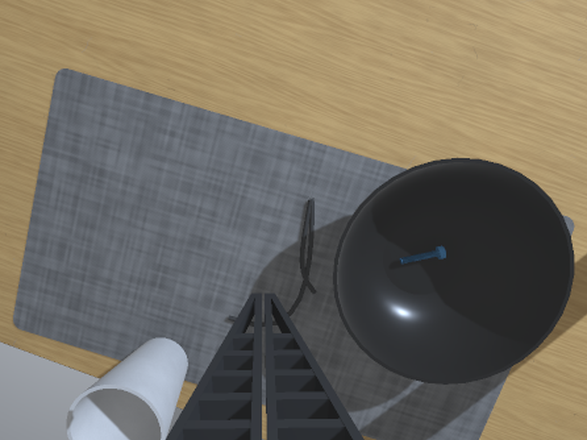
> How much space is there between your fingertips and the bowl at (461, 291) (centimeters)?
28 cm
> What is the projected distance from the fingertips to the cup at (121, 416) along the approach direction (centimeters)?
14 cm
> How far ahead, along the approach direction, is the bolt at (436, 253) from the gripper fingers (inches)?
7 in
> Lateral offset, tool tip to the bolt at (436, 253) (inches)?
Right: 6 in
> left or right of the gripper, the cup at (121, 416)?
Left
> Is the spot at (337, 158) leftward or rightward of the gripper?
Right
